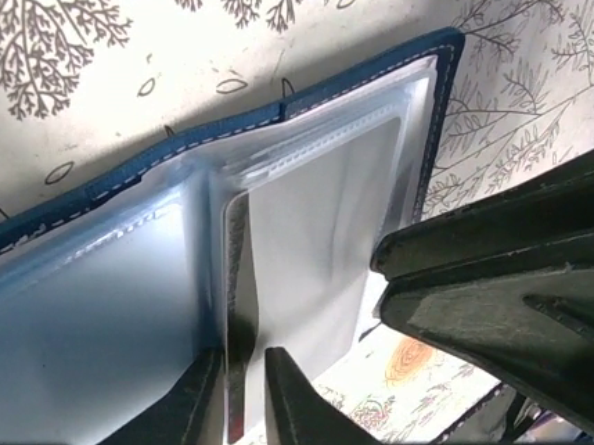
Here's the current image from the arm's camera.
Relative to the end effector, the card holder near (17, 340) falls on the left.
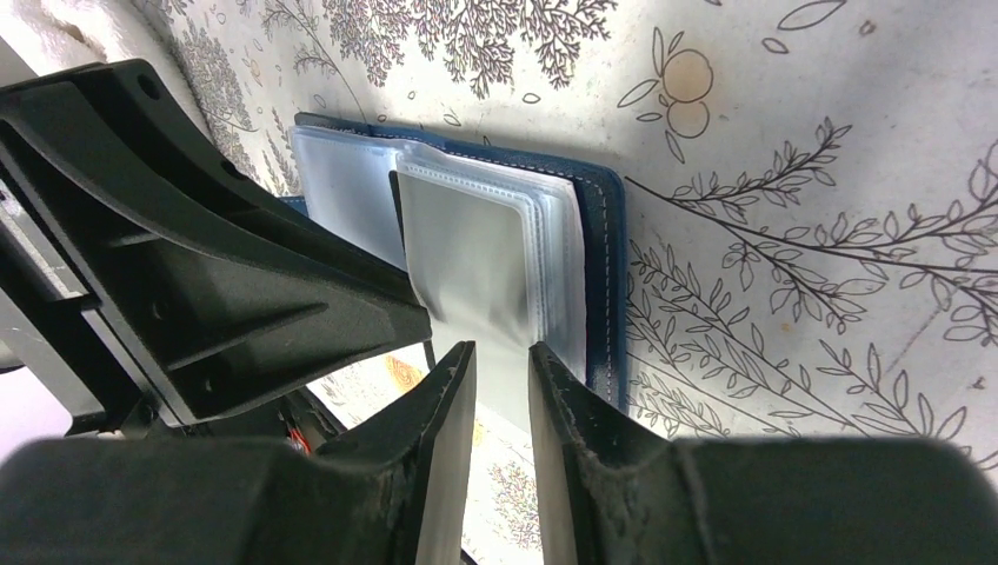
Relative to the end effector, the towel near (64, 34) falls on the left.
